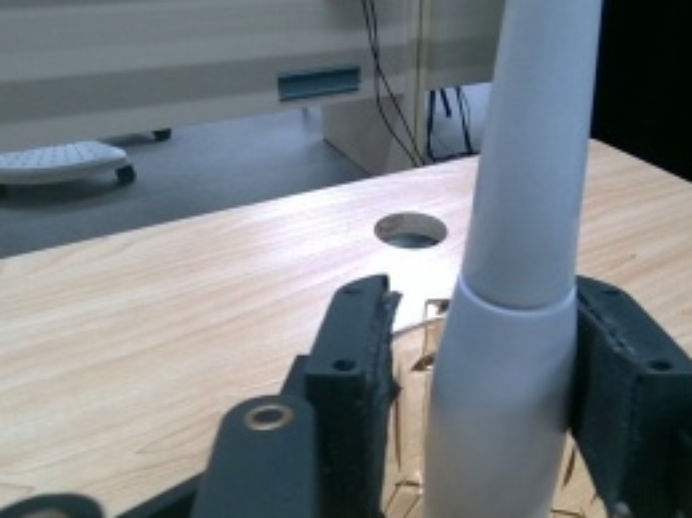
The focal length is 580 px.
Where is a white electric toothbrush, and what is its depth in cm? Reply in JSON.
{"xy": [506, 353], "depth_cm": 8.8}
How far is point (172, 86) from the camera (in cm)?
118.5
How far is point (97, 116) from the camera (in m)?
1.139
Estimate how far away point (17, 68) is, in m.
1.028
